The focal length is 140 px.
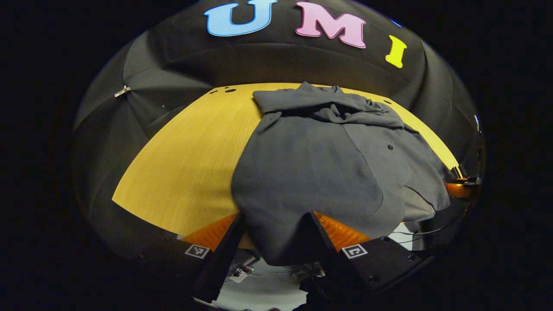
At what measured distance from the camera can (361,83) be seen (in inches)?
22.10

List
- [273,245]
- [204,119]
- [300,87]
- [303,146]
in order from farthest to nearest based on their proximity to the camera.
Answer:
1. [300,87]
2. [204,119]
3. [303,146]
4. [273,245]

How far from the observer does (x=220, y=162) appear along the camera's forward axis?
8.31 inches

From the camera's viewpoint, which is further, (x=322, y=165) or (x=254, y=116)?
(x=254, y=116)

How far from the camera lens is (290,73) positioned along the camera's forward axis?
58.1 centimetres

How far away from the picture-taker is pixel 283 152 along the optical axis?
217mm

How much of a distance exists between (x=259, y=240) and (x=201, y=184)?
120 mm

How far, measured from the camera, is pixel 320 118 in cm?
29.2

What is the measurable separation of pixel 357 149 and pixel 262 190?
0.608ft

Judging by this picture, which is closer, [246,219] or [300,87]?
[246,219]

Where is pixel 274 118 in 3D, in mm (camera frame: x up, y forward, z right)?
(98, 285, -2)

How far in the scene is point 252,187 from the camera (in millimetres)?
170

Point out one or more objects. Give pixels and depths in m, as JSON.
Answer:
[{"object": "table", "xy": [181, 172], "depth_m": 0.192}, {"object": "shirt", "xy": [319, 172], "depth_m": 0.184}]

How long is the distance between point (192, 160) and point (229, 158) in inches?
2.84

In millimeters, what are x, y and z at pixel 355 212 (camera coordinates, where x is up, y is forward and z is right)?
(-73, 134, 96)

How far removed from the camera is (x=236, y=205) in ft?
0.51

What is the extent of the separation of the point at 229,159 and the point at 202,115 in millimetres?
245

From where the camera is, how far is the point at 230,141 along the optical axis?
25.1 cm
